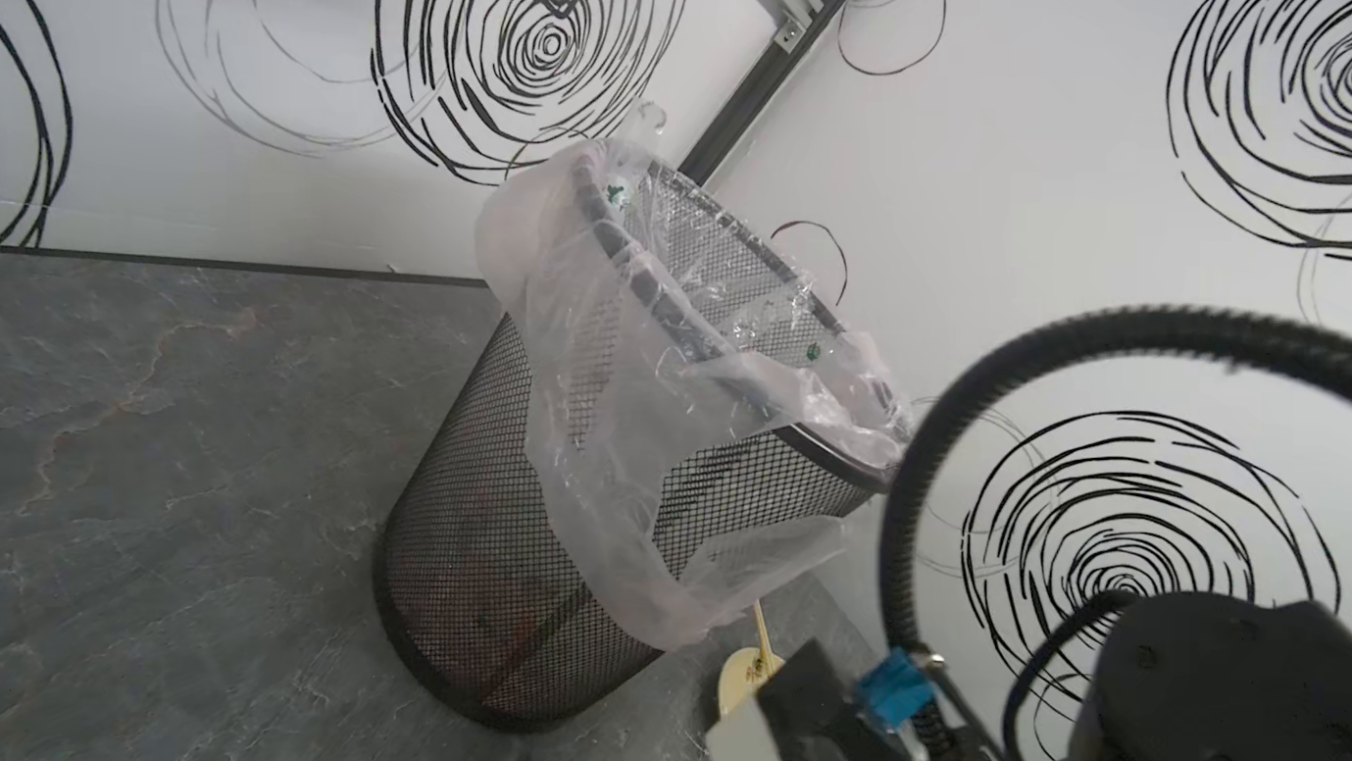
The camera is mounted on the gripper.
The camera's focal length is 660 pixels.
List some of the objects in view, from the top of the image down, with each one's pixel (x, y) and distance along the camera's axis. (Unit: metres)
clear plastic bag: [655, 331], 0.244 m
black mesh trash can: [475, 592], 0.348 m

